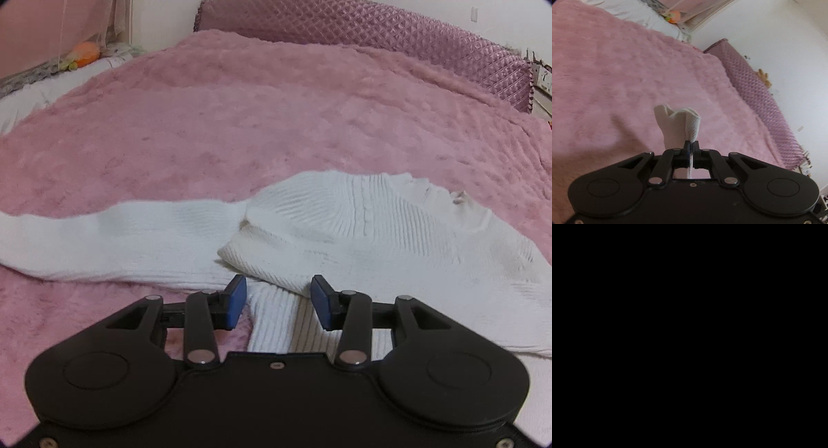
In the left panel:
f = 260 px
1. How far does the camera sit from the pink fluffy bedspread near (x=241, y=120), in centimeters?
43.0 cm.
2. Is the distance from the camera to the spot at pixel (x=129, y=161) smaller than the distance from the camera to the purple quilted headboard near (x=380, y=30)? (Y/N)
Y.
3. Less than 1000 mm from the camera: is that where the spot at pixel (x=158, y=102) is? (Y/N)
Y.
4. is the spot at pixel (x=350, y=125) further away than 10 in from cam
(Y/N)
Y.
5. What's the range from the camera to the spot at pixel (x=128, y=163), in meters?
0.284 m.
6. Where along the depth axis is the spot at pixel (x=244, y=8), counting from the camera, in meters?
1.122 m.
